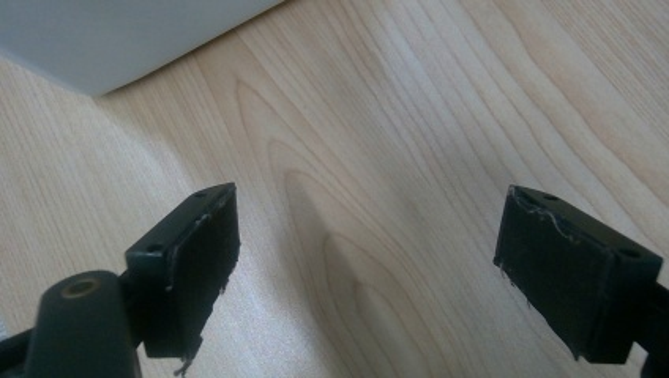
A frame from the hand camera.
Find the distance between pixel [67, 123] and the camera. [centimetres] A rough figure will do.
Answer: 15 cm, roughly.
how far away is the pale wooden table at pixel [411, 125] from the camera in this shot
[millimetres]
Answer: Its depth is about 140 mm.
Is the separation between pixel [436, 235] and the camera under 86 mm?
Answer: Nope.
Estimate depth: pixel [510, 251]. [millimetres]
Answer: Roughly 91 mm from the viewpoint.
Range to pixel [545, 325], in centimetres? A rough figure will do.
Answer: Approximately 12 cm.
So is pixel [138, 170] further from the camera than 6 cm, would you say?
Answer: Yep.
